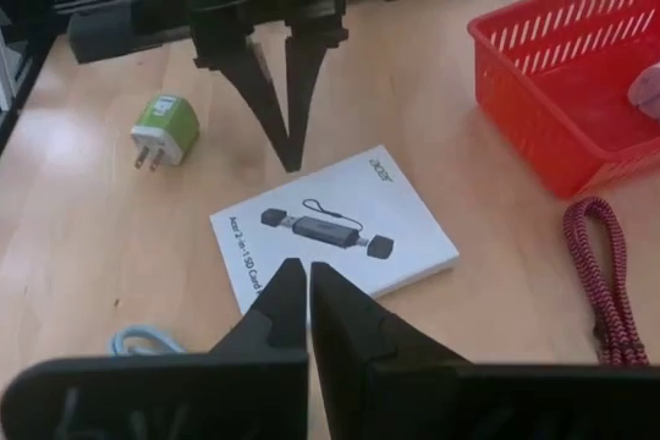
how far ahead along the gripper direction is the green plug
Use cm.
17.8 cm.
The green plug - right of the hand or not? Return a boolean.
False
How much space is there between your fingertips and the card? Use cm.
11.3 cm.
wrist view, how much up or down to line the jaws with the green plug? Use cm.
Up by 1.8 cm.
